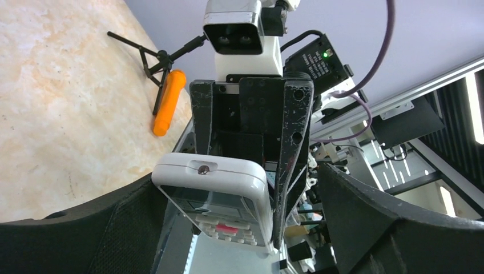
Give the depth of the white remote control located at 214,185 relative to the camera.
approximately 106 mm
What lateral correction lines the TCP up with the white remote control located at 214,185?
left: 14 mm
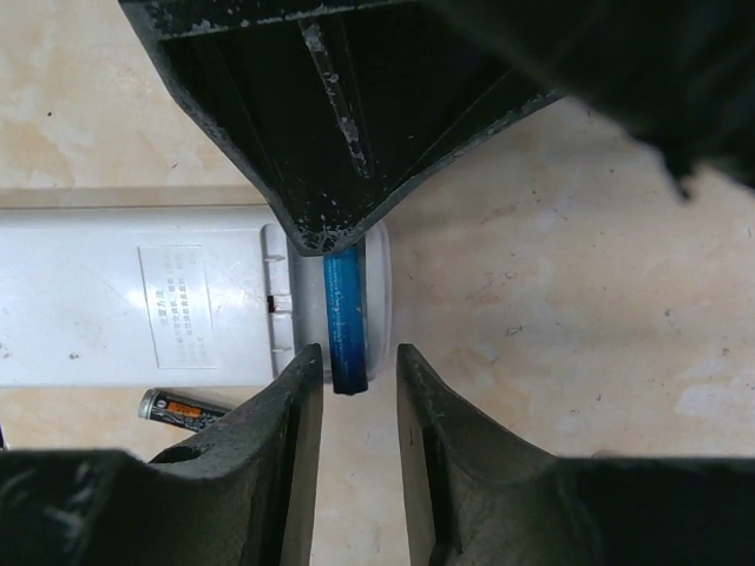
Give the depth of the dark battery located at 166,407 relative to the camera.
approximately 167 mm
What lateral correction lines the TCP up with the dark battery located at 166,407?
left: 64 mm
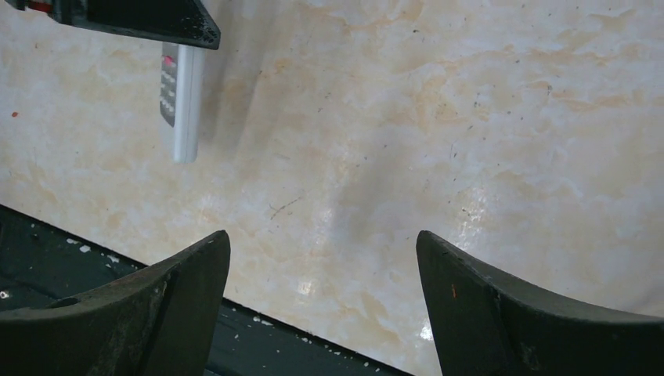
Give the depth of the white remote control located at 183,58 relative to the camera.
approximately 211 mm
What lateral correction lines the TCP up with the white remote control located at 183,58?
left: 89 mm
